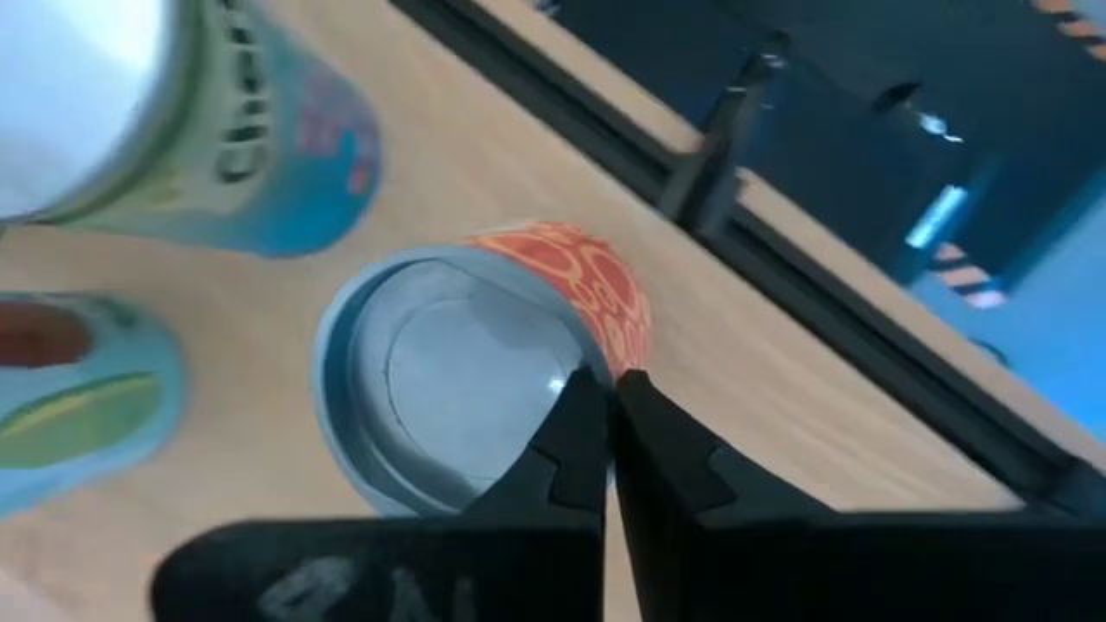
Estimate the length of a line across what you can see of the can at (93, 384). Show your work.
Physical size ~ 5.9 cm
Edges: (93, 292), (93, 479)
Apparent size = 479 - 292 = 187 px
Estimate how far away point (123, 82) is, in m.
0.091
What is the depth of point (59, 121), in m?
0.091
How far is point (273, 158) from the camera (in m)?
0.125
